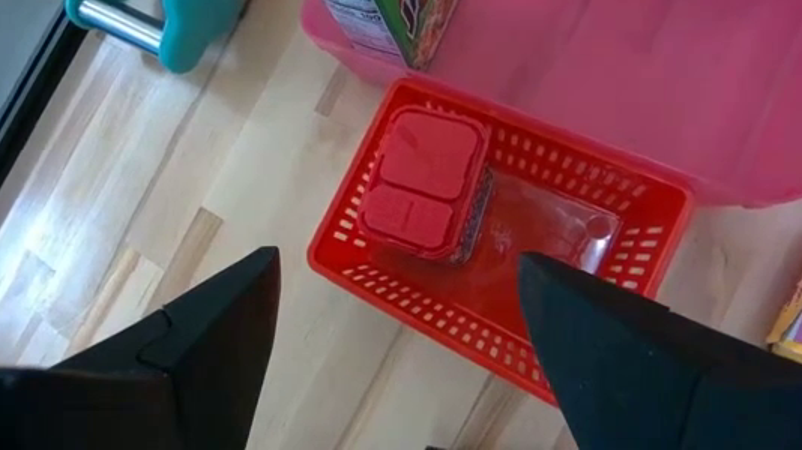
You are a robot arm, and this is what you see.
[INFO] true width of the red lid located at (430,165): 1.8 in
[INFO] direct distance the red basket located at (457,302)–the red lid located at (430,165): 4.0 in
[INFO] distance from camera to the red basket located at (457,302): 11.0 in
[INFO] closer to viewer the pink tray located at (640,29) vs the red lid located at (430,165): The red lid
